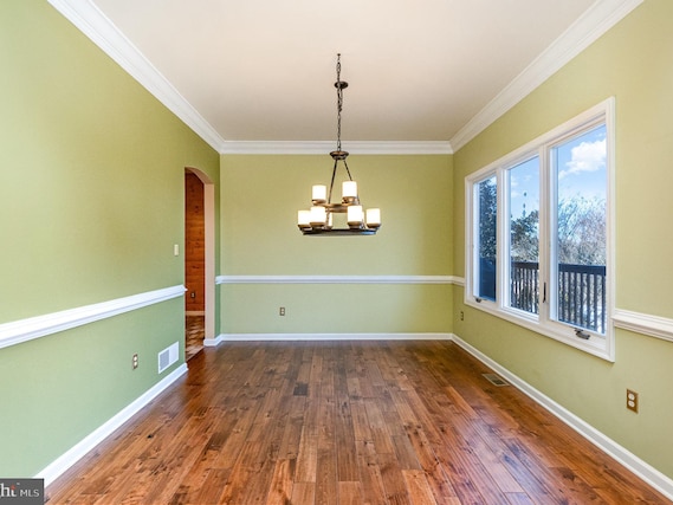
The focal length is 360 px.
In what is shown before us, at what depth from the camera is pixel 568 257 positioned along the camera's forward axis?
272 centimetres

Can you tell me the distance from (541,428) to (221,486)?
213cm

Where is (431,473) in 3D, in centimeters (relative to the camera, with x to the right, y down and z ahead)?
(54, 125, 205)

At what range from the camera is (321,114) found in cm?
397

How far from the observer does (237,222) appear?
16.8 feet

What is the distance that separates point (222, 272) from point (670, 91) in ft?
15.7

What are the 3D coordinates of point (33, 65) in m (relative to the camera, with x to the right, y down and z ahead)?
(-1.57, -0.97, 1.90)

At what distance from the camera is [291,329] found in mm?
5145

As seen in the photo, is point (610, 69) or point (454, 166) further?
point (454, 166)

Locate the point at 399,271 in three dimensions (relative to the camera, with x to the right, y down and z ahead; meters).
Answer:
(0.89, 0.27, 5.13)

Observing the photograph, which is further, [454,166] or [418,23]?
[454,166]

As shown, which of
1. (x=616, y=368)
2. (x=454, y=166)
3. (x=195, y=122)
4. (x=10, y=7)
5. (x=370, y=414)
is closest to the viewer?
(x=10, y=7)

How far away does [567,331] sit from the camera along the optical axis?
263 cm

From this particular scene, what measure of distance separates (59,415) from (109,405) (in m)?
0.48

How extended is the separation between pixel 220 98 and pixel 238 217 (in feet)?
6.10

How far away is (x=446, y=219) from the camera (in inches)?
203

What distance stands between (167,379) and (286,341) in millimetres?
1872

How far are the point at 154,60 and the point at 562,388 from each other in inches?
157

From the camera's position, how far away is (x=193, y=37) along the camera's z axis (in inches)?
100

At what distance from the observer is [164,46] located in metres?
2.67

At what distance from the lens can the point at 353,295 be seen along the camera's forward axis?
16.9 ft

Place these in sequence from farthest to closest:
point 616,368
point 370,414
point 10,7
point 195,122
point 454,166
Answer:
1. point 454,166
2. point 195,122
3. point 370,414
4. point 616,368
5. point 10,7

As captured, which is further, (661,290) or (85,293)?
(85,293)
